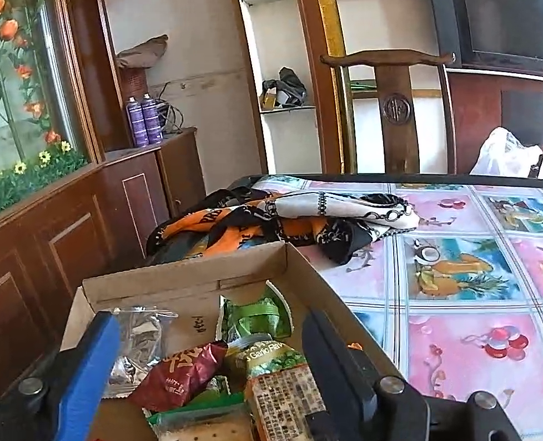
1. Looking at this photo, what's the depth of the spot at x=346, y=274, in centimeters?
34.7 centimeters.
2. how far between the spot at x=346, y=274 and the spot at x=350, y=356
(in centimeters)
26.8 centimeters.
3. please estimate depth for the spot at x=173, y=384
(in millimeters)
176 millimeters.
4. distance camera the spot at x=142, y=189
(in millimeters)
1342 millimeters.
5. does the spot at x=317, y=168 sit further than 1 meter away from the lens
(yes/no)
Yes.
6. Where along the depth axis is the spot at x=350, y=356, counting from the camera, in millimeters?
86 millimeters.
